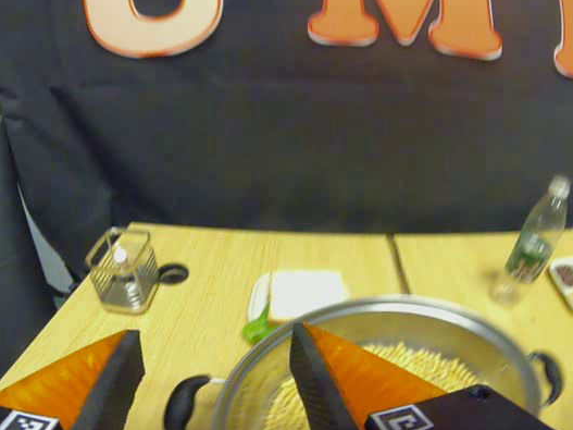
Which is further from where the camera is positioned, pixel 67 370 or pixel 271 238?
pixel 271 238

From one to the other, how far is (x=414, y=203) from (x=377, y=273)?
18.8cm

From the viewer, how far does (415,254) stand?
58.1 cm

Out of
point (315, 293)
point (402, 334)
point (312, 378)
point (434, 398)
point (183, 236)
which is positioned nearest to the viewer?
point (434, 398)

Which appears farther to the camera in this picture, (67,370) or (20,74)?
(20,74)

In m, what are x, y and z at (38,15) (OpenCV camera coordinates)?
(-0.419, -0.403, 0.401)

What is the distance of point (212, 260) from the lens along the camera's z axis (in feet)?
1.82

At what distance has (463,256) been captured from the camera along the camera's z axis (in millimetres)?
570

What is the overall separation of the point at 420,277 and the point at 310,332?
445 millimetres

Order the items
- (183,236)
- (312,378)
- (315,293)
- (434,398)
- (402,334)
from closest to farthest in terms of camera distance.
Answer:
1. (434,398)
2. (312,378)
3. (402,334)
4. (315,293)
5. (183,236)

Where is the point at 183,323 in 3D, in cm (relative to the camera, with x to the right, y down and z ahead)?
(-13.1, 16.8, 43.1)

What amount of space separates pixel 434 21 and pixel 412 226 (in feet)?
1.42

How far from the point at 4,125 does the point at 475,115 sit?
0.89m

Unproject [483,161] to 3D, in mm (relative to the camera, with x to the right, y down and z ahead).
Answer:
(371, -98, 564)

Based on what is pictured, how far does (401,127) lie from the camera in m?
0.54

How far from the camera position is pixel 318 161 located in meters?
0.59

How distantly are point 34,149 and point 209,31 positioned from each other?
0.45 meters

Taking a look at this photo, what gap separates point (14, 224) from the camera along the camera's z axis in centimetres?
57.7

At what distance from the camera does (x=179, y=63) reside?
18.97 inches

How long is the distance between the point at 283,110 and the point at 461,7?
347 millimetres

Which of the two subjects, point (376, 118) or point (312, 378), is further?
point (376, 118)

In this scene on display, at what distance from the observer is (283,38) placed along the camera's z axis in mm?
451

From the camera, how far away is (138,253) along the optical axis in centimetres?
42.4
